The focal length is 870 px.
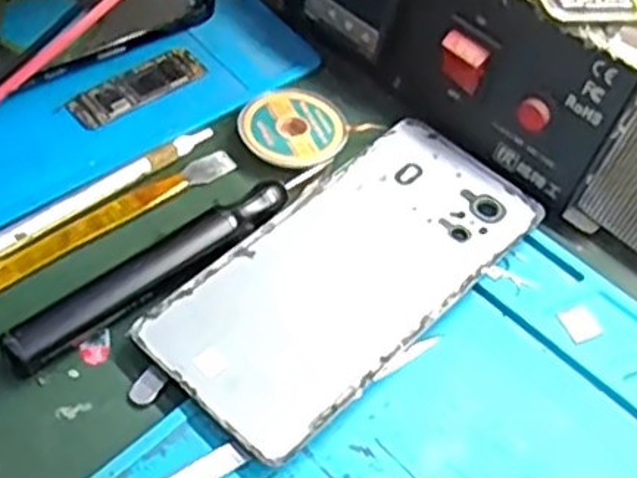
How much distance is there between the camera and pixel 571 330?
13.01 inches

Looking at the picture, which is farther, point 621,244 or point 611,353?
point 621,244

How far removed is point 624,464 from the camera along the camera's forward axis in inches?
11.80

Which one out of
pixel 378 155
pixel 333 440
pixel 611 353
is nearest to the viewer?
pixel 333 440

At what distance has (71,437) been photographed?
28.5 cm

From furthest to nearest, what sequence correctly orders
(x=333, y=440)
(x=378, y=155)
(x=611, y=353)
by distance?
(x=378, y=155) > (x=611, y=353) > (x=333, y=440)

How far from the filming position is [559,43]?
0.316 meters

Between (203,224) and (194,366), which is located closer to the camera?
(194,366)

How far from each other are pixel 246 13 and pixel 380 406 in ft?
0.707

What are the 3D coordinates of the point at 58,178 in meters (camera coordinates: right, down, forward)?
(-0.105, -0.024, 0.346)

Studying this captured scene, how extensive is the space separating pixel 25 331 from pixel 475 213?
7.12 inches

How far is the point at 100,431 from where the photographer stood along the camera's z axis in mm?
288

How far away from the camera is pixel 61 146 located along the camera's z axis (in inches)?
14.04

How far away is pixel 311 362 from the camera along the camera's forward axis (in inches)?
11.96

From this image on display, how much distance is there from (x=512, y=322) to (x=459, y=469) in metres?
0.063

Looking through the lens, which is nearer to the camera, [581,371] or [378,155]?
[581,371]

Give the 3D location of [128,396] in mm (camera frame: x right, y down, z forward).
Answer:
(-66, 54, 295)

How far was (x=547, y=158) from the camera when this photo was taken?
35.1cm

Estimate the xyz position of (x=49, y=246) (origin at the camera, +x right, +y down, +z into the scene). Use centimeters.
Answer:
(-10.3, 0.3, 32.7)

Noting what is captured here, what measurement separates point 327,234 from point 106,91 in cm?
11.8

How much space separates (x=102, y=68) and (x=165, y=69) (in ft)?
0.091

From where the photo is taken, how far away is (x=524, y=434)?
0.304 m

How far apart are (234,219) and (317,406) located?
0.082 metres
